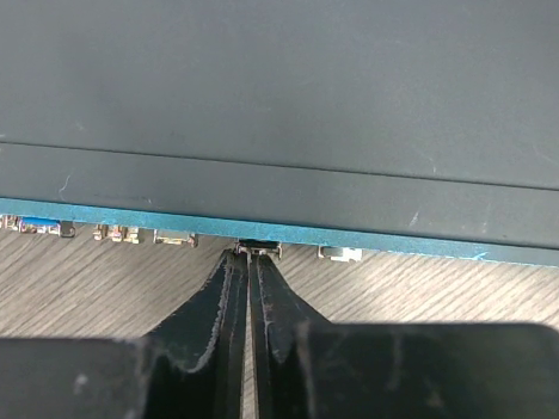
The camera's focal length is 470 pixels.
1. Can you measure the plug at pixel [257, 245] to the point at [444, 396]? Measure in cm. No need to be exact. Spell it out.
eleven centimetres
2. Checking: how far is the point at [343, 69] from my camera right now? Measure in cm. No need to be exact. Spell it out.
fourteen centimetres
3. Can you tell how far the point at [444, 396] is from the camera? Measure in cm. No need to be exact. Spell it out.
three centimetres
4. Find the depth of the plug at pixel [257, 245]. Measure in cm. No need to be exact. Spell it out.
fifteen centimetres
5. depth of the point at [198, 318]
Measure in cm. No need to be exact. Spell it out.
nine centimetres
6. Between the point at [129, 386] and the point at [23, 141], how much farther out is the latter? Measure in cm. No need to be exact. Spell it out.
eleven centimetres
